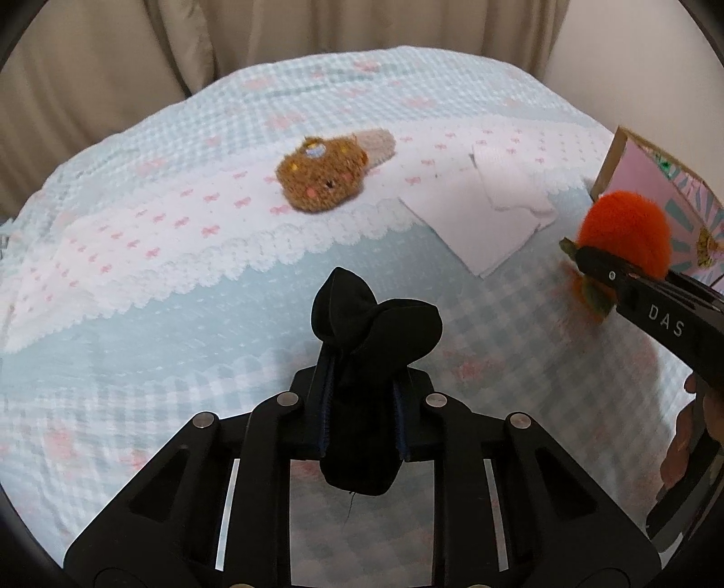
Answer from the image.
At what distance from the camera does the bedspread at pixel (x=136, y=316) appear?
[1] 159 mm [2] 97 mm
1
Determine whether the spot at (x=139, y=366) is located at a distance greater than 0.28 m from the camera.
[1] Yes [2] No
2
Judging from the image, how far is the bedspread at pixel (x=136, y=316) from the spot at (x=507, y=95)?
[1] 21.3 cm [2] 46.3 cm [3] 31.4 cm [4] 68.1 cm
4
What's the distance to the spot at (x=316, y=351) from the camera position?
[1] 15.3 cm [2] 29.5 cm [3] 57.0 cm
1
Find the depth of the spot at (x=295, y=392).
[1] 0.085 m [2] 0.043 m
1
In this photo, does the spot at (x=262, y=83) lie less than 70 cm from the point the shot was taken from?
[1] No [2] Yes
2
